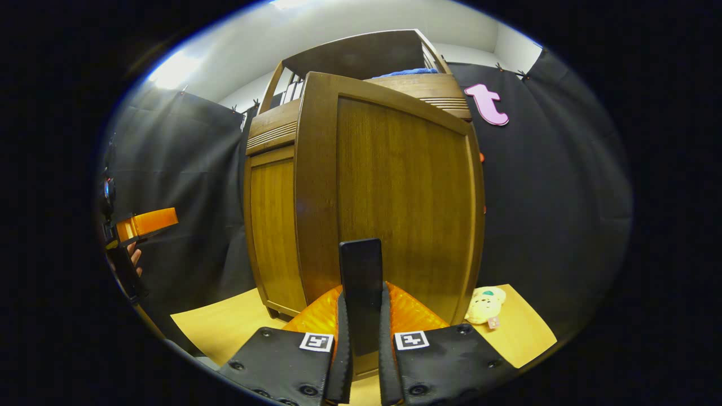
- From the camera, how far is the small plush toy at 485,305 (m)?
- ~0.357 m.
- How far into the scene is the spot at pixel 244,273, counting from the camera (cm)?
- ~85.7 cm.
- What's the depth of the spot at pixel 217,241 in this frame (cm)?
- ~74.8 cm.
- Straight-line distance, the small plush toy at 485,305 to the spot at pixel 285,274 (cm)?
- ~55.3 cm.
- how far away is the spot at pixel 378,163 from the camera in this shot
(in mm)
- ~152 mm.
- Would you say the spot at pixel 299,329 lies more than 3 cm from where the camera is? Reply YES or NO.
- YES.
